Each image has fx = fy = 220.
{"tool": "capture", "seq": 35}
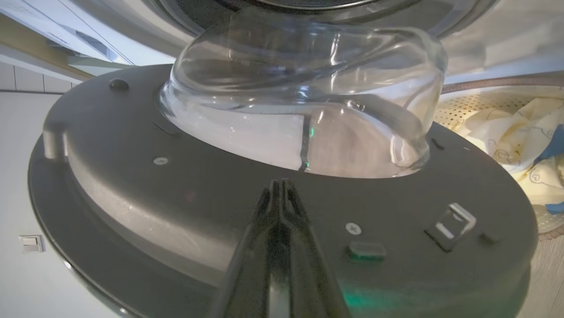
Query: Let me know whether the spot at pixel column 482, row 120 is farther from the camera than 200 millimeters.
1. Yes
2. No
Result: 1. Yes
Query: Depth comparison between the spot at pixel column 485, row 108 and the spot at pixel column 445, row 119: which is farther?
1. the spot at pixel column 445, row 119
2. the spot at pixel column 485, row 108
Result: 1. the spot at pixel column 445, row 119
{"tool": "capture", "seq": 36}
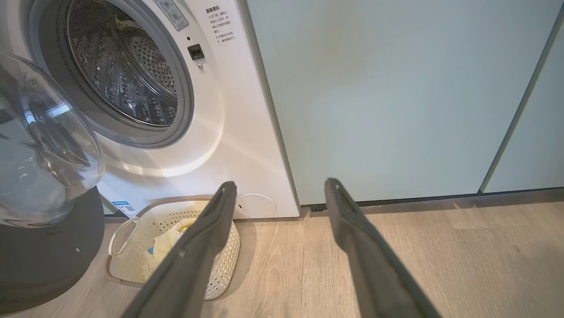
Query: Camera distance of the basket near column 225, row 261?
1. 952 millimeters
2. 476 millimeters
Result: 2. 476 millimeters
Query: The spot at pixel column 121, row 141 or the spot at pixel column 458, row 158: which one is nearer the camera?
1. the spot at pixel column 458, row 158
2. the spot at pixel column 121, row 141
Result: 1. the spot at pixel column 458, row 158
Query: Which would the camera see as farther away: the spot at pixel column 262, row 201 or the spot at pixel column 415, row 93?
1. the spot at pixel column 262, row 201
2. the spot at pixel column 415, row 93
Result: 1. the spot at pixel column 262, row 201
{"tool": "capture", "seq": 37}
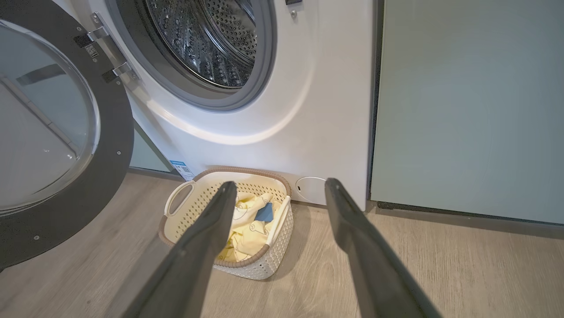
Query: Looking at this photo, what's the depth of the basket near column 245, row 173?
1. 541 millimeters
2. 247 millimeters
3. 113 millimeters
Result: 1. 541 millimeters
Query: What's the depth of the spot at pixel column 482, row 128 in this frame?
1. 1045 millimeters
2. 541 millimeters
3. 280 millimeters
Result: 3. 280 millimeters
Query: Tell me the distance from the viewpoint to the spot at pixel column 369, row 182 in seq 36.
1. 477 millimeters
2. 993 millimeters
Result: 1. 477 millimeters
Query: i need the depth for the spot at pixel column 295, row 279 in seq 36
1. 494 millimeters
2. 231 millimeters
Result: 1. 494 millimeters
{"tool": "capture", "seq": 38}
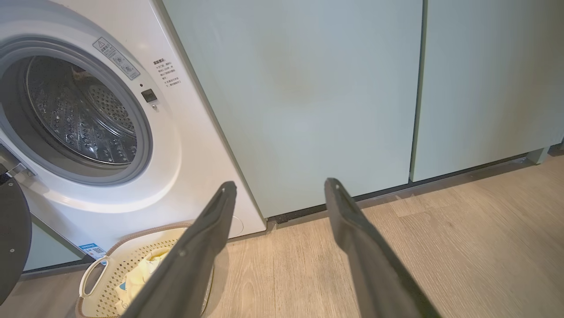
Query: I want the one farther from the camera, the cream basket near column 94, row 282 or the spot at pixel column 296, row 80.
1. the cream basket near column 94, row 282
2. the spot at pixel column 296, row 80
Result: 1. the cream basket near column 94, row 282
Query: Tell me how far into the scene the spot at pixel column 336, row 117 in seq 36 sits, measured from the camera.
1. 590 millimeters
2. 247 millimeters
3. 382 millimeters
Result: 3. 382 millimeters
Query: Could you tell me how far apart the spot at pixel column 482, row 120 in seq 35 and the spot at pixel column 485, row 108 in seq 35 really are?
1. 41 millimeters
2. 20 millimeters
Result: 2. 20 millimeters
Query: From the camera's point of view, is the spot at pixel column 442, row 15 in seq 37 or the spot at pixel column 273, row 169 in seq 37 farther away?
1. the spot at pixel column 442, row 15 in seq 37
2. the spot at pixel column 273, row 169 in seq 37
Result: 2. the spot at pixel column 273, row 169 in seq 37
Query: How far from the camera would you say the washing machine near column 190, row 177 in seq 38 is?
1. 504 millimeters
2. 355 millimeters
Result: 1. 504 millimeters
